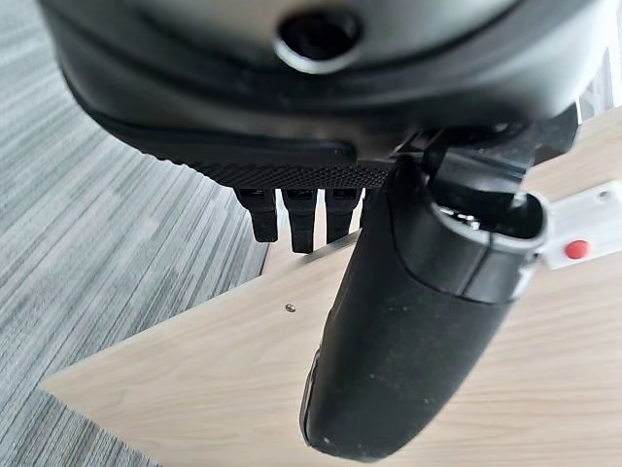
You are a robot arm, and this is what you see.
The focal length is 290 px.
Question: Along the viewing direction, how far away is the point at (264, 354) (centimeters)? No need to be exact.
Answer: Approx. 26 centimeters

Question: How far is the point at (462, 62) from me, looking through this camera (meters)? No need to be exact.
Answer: Approx. 0.04 meters

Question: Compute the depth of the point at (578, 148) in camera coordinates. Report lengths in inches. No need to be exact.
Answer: Approx. 5 inches

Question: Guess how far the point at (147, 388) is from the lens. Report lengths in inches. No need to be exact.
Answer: Approx. 15 inches

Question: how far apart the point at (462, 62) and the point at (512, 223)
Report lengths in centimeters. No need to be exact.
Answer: Approx. 3 centimeters

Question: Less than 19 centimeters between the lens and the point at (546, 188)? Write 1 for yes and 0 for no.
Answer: 1

